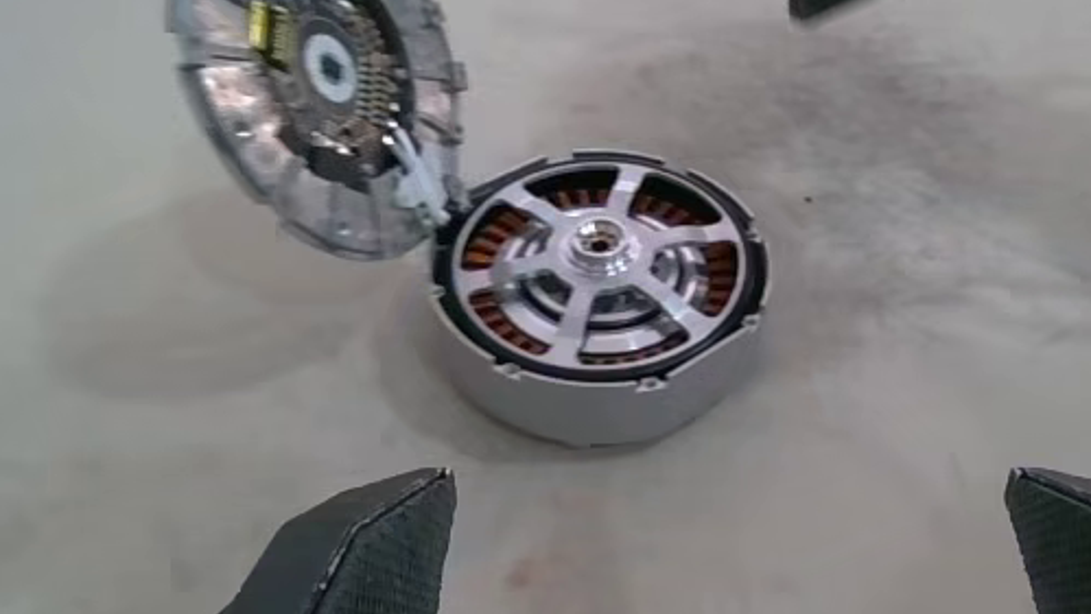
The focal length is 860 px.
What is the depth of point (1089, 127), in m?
0.34
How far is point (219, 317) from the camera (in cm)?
24.3
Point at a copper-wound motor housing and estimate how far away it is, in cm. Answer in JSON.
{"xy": [597, 381], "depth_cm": 21.3}
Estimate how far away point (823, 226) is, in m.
0.29
